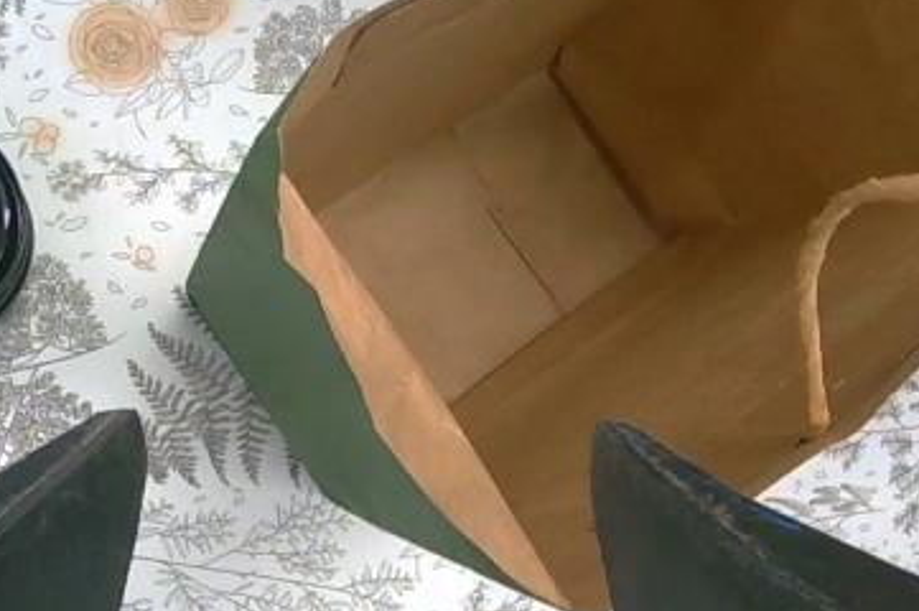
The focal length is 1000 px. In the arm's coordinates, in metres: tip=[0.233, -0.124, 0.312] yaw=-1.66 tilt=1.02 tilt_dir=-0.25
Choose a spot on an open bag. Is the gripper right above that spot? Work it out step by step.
Open bag: pixel (596, 207)
Going straight down, the gripper lands at: (197, 442)
Gap right in the picture ≈ 0.185 m
Gap up in the picture ≈ 0.112 m
Picture right, in the arm's axes = (cos(yaw), sin(yaw)) = (cos(-1.66), sin(-1.66)) = (-0.089, -0.996)
Picture up, in the arm's axes = (-sin(yaw), cos(yaw)) = (0.996, -0.089)
Move = gap right × picture right + gap up × picture up = 0.185 × (-0.089, -0.996) + 0.112 × (0.996, -0.089) = (0.095, -0.194) m
Goal = tip + move = (0.233, -0.124) + (0.095, -0.194) = (0.328, -0.318) m
Distance to move = √(0.095² + (-0.194)²) = 0.216 m
Lined up (within 0.02 m)? 0.216 ≥ 0.02, so no
